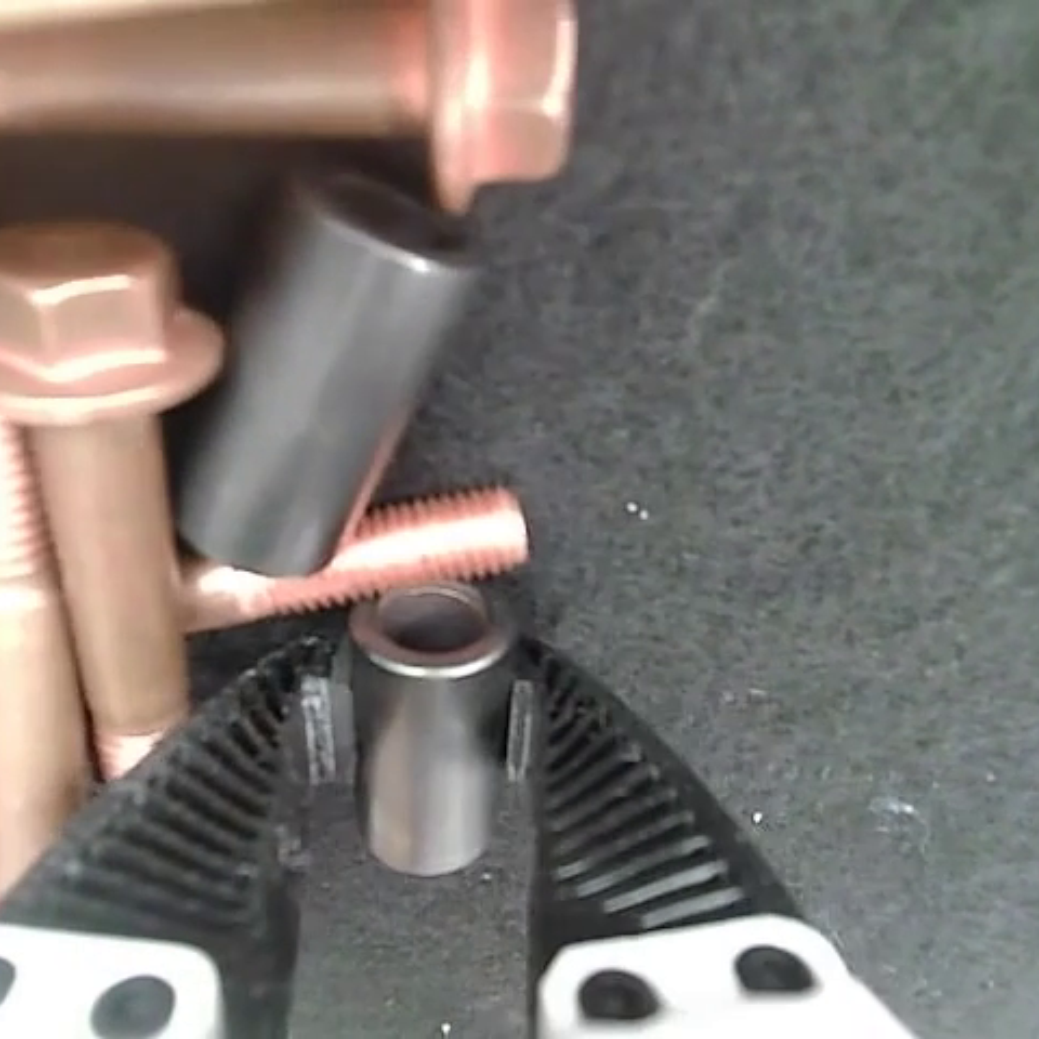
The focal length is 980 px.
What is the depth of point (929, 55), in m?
0.096
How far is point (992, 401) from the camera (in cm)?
11.7
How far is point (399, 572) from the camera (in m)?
0.123
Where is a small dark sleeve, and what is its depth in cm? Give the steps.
Pixel: (436, 732)
Opposite edges: (358, 734), (509, 725)
Span in pixels = √((509 - 358)² + (734 - 725)²) = 151 px
Actual span ≈ 1.9 cm
Distance = focal length · actual span / span in pixels = 980 · 1.9 / 151 = 12.3 cm
